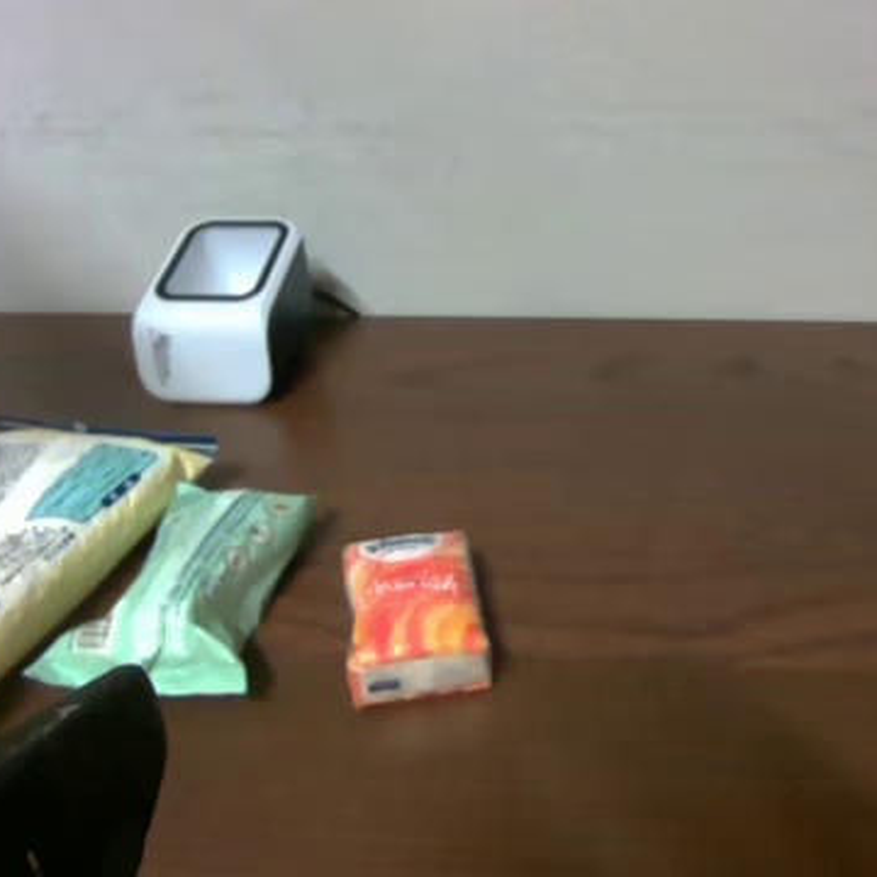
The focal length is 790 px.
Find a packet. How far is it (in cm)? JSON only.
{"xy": [417, 634], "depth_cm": 29.1}
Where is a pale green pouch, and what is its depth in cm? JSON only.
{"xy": [186, 617], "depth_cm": 29.2}
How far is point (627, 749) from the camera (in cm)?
28.2
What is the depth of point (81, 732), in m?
0.079
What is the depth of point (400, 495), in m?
0.417
